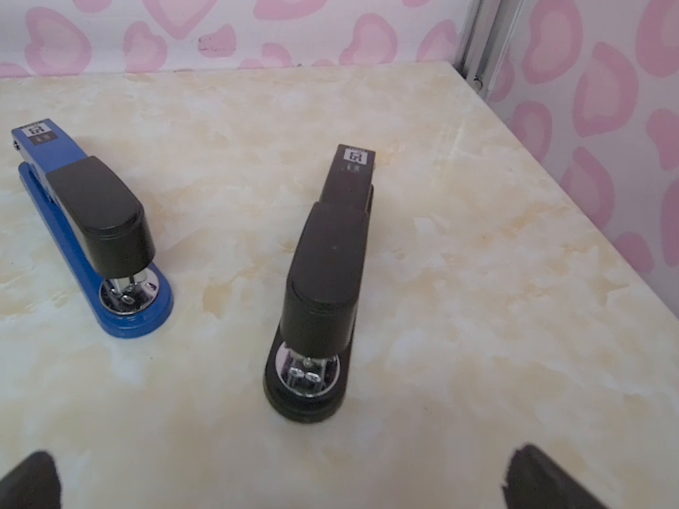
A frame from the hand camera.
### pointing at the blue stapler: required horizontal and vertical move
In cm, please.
7.9 centimetres to the left and 0.6 centimetres up

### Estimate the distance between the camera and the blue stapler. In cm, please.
approx. 19.2 centimetres

